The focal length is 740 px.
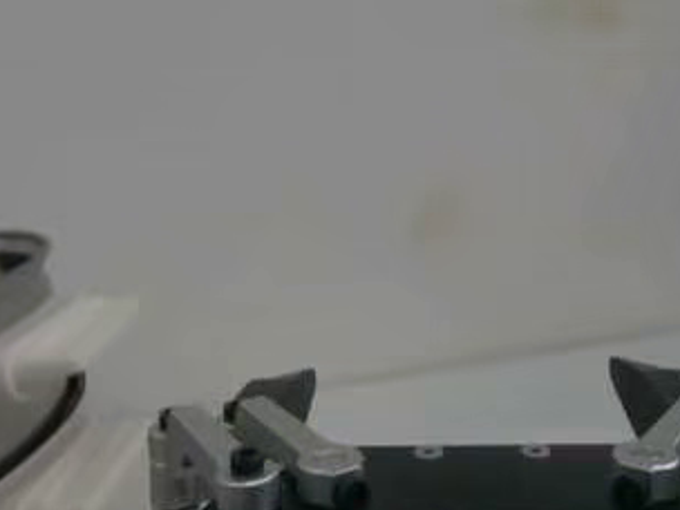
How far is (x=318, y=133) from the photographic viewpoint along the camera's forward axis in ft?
2.114

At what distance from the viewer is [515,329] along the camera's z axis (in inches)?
26.98

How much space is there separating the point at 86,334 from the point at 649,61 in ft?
1.732

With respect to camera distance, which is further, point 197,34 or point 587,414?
point 197,34

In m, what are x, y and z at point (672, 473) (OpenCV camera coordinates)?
(0.066, 0.043, 0.142)

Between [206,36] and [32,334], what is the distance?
1.215 ft

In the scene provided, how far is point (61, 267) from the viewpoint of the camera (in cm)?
67.5

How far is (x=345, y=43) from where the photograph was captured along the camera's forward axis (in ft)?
2.054

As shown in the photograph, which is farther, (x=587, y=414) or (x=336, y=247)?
(x=336, y=247)

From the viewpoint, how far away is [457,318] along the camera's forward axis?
0.683 meters

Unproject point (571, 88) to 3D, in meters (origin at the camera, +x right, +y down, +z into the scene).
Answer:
(0.207, -0.149, 0.633)

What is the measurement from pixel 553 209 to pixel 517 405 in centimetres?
18.3

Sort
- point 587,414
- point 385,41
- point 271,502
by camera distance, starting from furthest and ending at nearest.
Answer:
point 385,41 > point 587,414 > point 271,502

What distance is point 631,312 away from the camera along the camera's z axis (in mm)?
681

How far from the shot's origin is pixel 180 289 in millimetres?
679

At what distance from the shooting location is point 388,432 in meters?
0.592

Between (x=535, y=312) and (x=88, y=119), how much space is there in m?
0.430

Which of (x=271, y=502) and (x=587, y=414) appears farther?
(x=587, y=414)

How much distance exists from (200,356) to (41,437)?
35.5 cm

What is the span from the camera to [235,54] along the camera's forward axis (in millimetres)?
630

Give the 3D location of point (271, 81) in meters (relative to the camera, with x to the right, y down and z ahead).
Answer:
(-0.057, -0.148, 0.634)

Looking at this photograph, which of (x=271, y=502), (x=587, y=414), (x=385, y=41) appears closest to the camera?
(x=271, y=502)

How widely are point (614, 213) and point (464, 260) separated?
147mm
